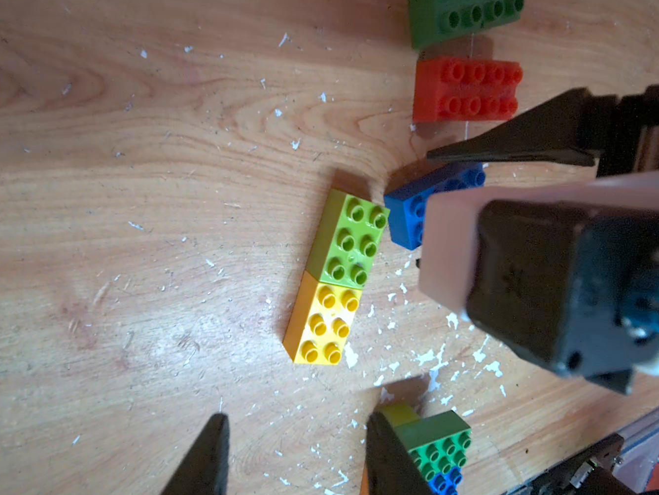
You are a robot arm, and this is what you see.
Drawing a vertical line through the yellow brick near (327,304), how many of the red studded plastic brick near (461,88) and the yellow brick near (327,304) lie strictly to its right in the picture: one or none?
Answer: one
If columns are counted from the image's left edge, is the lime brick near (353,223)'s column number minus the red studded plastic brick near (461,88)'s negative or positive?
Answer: negative
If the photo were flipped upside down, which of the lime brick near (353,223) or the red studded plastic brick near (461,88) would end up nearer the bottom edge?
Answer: the red studded plastic brick
